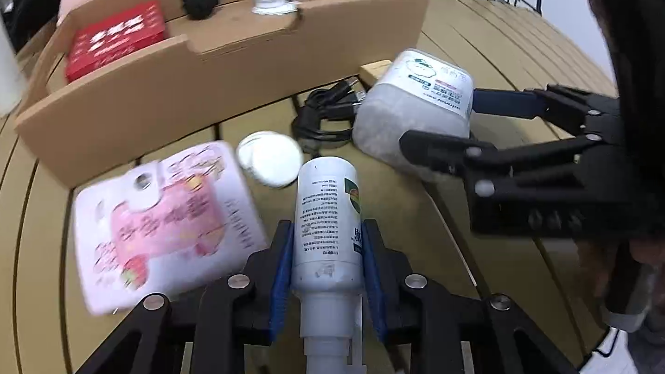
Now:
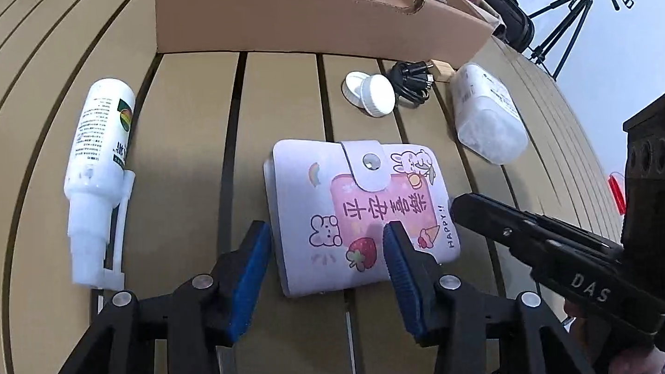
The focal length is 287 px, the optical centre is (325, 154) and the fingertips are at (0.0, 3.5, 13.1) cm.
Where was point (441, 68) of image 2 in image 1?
[377, 72]
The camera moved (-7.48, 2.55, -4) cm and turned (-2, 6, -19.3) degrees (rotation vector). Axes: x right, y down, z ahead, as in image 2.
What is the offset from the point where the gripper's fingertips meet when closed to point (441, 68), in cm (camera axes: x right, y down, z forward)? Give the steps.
Same point in image 1: (377, 72)
Lens distortion: too large to triangulate
Depth by eye ≈ 25.6 cm
Right of the camera ≈ 11.4 cm
Down from the camera ≈ -8.4 cm
From the fingertips = (right, down, depth) - fingertips = (11.4, -8.4, 25.6) - (0.0, 3.5, 13.1) = (11.4, -11.9, 12.5) cm
Is that point where the fingertips would close? no
